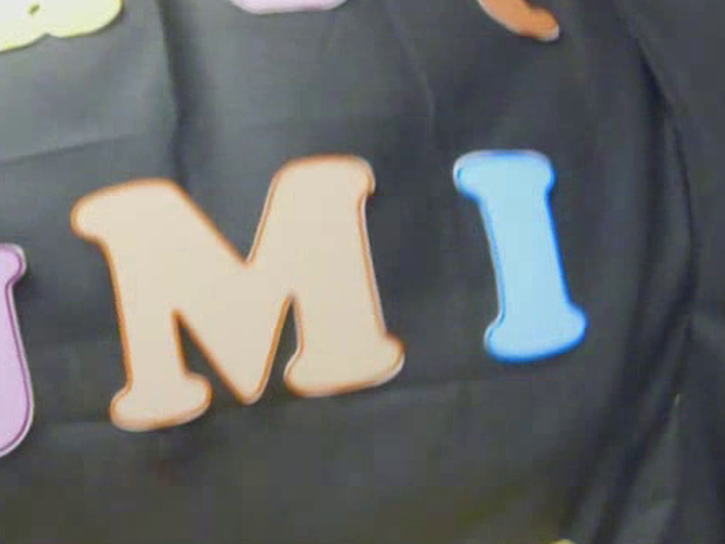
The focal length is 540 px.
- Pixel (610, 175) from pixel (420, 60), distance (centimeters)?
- Around 36.6 centimeters.
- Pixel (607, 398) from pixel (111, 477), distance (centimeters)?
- Around 73.6 centimeters.
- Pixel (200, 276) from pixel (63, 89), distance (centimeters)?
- Around 35.7 centimeters.
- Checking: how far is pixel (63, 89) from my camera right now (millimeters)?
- 613 millimeters, roughly.
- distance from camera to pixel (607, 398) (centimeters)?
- I'd say 77.9 centimeters.
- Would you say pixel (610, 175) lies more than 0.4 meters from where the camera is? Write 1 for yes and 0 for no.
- 1
